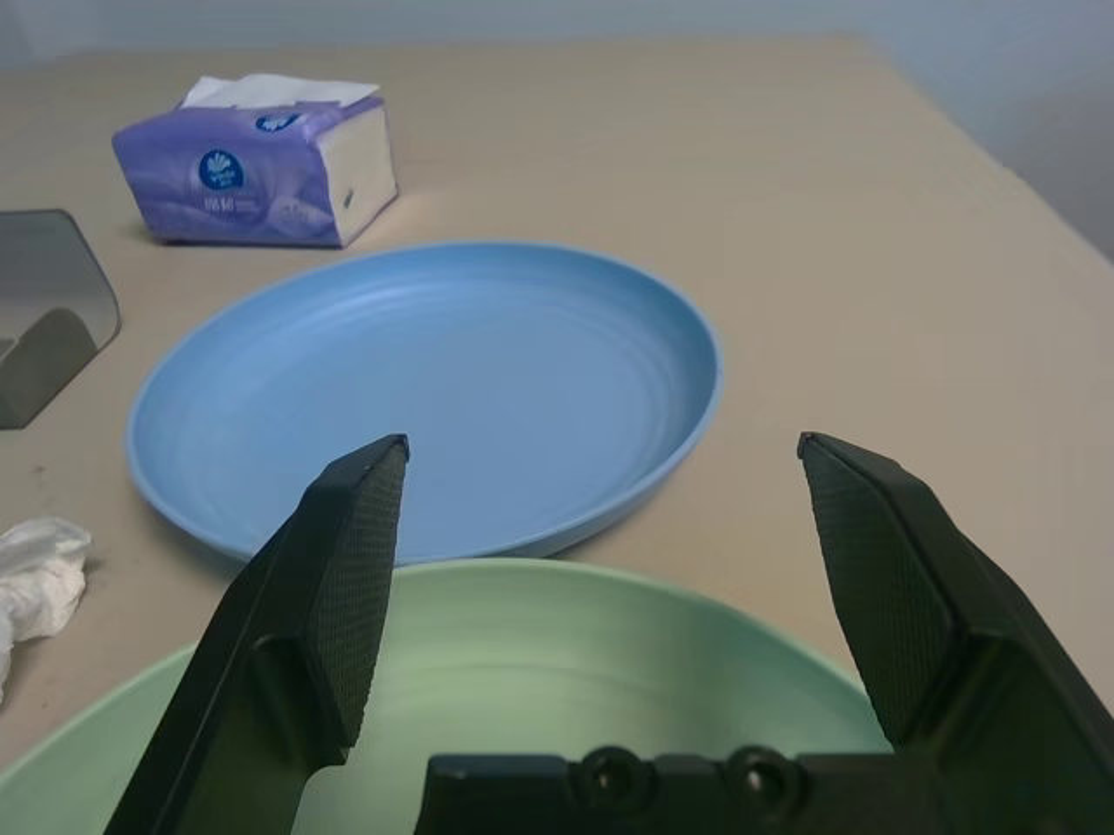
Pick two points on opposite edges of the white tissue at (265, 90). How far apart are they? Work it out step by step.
Real span: about 11.6 cm
Edges: (190, 90), (375, 90)
Apparent span = 375 - 190 = 185 px
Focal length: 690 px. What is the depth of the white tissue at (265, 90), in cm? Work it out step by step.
Distance = focal length * real span / apparent span = 690 * 11.6 / 185 = 43.3 cm
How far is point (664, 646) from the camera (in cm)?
16.3
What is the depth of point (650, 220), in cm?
40.2
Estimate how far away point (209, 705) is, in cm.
7.0
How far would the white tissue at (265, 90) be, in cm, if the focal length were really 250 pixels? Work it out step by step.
Distance = focal length * real span / apparent span = 250 * 11.6 / 185 = 15.7 cm
